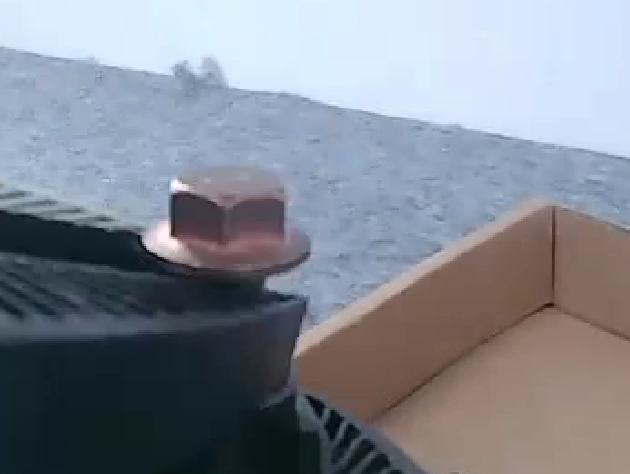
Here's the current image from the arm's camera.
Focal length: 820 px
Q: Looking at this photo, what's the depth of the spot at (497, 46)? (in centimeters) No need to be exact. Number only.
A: 46
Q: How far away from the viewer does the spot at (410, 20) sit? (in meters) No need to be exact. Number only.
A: 0.48
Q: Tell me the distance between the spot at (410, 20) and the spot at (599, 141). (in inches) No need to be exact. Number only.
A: 5
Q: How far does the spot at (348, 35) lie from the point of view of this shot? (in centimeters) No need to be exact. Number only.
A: 50
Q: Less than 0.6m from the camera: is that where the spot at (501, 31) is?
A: Yes.
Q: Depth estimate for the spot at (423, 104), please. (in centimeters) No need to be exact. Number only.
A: 50
